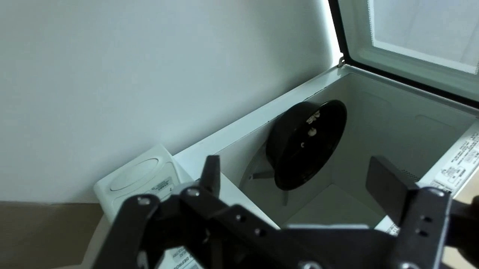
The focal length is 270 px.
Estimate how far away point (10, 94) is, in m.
0.265
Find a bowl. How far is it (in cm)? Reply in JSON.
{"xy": [309, 151], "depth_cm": 54.7}
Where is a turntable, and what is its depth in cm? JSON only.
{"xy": [258, 175], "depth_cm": 52.1}
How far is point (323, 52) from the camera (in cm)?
55.1
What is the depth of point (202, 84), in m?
0.404
